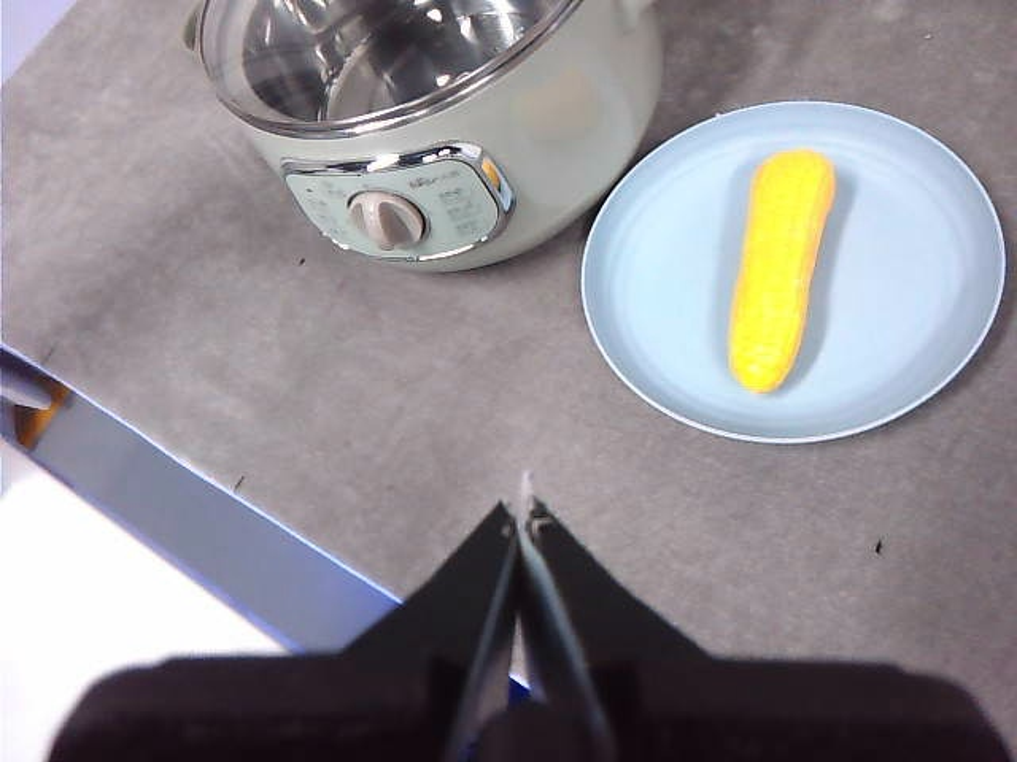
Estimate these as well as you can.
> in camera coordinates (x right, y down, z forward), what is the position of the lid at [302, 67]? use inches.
(-5.2, -7.3, 17.0)
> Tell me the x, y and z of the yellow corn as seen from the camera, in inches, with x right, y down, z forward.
(5.4, -3.9, 14.1)
